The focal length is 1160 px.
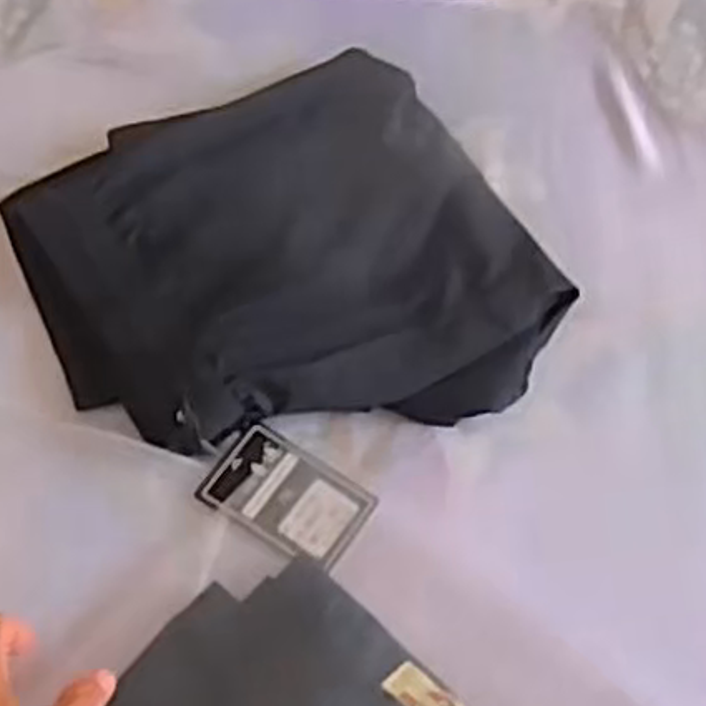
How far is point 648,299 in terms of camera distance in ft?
2.380

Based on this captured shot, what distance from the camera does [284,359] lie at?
659mm

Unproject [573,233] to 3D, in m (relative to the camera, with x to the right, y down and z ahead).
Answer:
(0.146, -0.079, 0.769)

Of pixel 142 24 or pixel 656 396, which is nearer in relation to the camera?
pixel 656 396

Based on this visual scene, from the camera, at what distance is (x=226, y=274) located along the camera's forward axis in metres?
0.680

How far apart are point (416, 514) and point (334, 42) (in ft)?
1.280

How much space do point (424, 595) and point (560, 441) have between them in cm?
12.6

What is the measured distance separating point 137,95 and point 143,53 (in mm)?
47

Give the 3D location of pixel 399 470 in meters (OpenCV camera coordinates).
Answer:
(0.026, 0.067, 0.660)

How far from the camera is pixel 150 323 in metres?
0.673

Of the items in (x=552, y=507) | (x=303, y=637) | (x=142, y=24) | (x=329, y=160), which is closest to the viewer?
(x=303, y=637)

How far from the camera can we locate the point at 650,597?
606 millimetres

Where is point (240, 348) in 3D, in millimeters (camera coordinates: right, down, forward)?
(-64, -3, 658)

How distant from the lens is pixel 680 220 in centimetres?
76.2

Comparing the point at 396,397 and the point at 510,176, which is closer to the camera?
the point at 396,397

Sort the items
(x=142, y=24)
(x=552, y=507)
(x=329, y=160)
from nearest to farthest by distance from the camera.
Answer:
(x=552, y=507) → (x=329, y=160) → (x=142, y=24)

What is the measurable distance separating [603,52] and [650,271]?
8.36 inches

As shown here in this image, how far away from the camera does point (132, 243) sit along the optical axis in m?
0.724

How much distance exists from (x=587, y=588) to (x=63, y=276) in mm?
358

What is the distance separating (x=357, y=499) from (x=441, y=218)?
195 millimetres

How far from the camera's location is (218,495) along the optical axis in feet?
2.106

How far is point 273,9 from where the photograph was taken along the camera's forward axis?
0.888 metres
